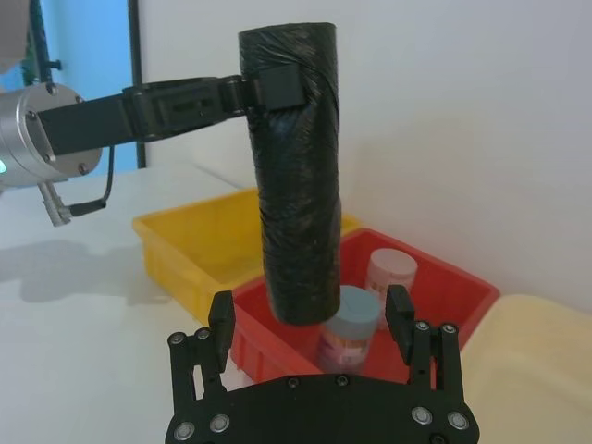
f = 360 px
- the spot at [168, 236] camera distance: 0.454 meters
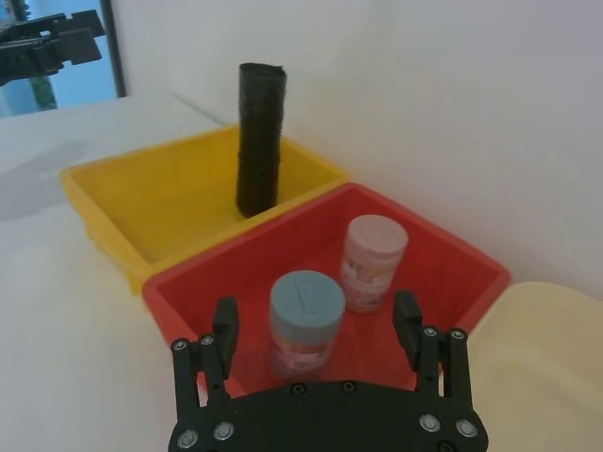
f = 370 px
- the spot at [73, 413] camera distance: 0.245 meters
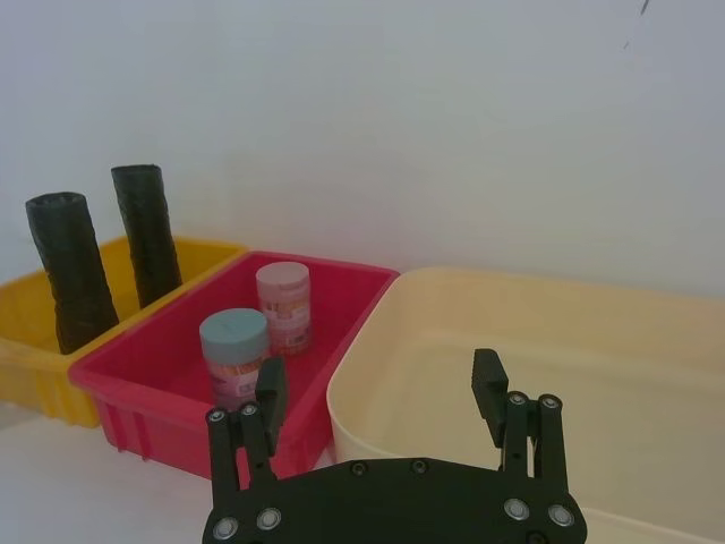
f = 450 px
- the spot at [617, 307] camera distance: 0.396 meters
